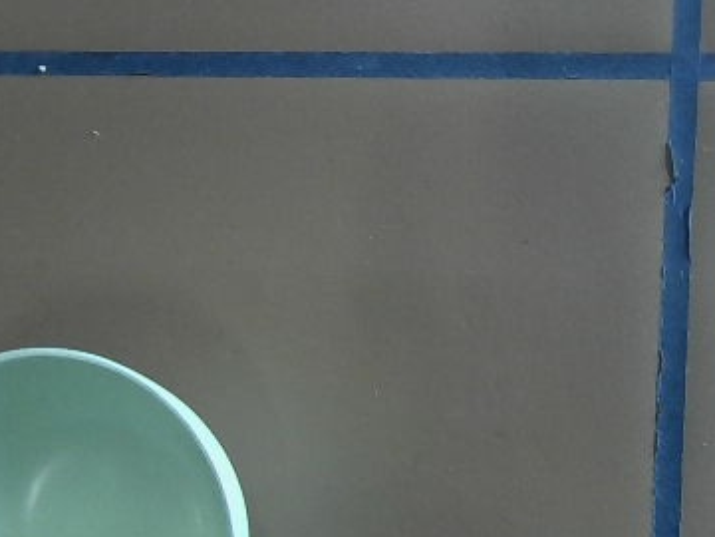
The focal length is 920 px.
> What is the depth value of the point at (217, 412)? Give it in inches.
14.2 in
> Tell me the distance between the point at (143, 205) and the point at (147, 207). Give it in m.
0.002 m
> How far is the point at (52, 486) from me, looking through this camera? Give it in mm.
358 mm
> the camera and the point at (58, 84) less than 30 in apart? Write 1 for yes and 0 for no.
1
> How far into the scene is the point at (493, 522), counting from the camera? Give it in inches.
13.0 in
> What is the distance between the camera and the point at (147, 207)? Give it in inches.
14.7 in
